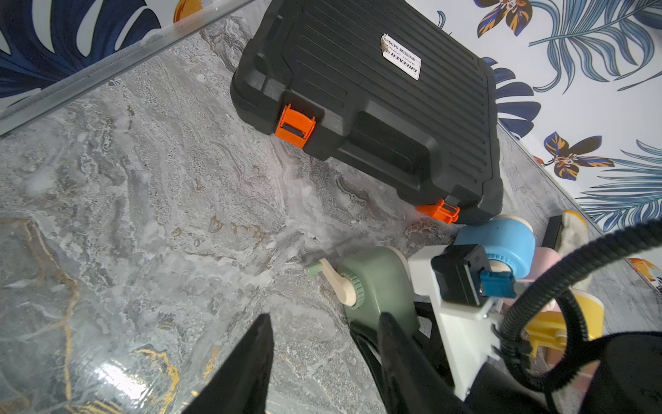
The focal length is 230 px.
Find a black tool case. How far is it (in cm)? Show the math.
Position in the image: (412, 130)
Endpoints: (257, 30), (498, 146)
Apparent span = sqrt((498 - 257)**2 + (146 - 30)**2) = 267 px
Actual span ~ 34.7 cm
Distance = focal length * actual span / apparent span = 230 * 34.7 / 267 = 29.9 cm
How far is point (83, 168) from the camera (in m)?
0.209
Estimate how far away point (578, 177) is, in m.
0.542
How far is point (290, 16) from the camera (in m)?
0.252
